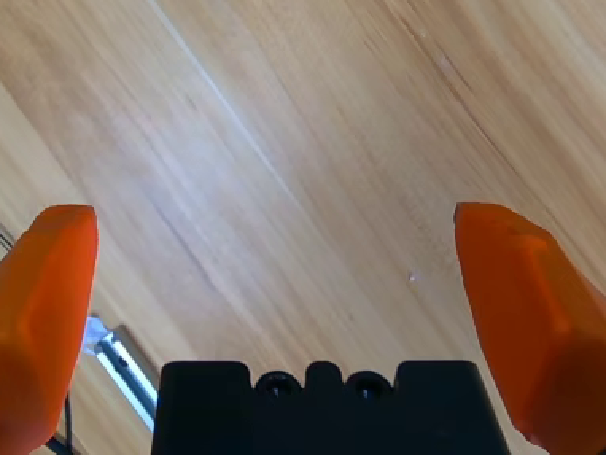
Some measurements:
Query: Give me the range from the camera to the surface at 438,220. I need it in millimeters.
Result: around 324 mm
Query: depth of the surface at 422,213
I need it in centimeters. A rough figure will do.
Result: around 32 cm
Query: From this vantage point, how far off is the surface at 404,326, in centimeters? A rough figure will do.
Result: around 33 cm
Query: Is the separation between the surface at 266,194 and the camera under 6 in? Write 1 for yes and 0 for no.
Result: 0
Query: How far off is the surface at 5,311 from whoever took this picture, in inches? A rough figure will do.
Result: around 4 in
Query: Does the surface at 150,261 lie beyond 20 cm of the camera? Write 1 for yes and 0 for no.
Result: 1
